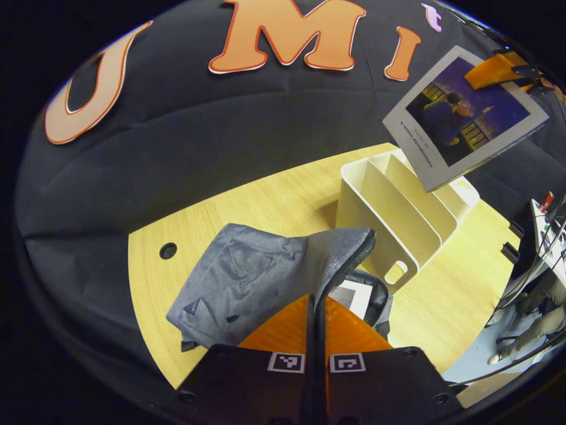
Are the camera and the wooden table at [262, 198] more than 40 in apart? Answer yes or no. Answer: No.
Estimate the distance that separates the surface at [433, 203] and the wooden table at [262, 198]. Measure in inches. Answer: 18.2
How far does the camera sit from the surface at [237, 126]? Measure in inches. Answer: 17.6
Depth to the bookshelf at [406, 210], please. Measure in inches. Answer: 13.5
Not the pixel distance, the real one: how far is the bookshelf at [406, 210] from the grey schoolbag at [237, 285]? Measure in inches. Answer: 14.8
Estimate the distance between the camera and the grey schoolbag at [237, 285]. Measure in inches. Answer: 14.2
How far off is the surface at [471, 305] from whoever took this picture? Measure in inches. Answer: 10.2
